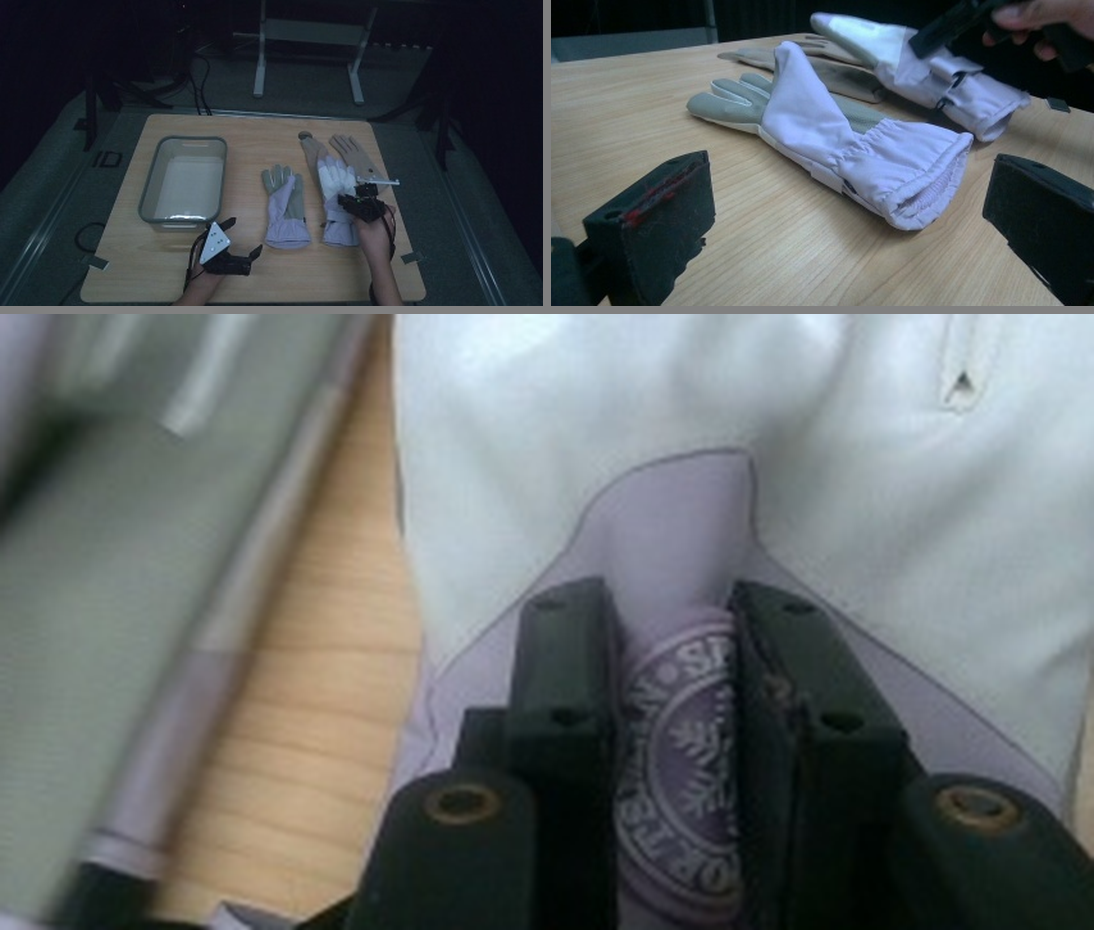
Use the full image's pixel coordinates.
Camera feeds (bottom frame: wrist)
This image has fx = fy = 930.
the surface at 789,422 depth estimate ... 0.131 m
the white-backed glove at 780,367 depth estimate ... 0.137 m
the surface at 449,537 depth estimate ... 0.141 m
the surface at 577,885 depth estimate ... 0.077 m
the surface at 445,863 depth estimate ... 0.063 m
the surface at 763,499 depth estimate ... 0.129 m
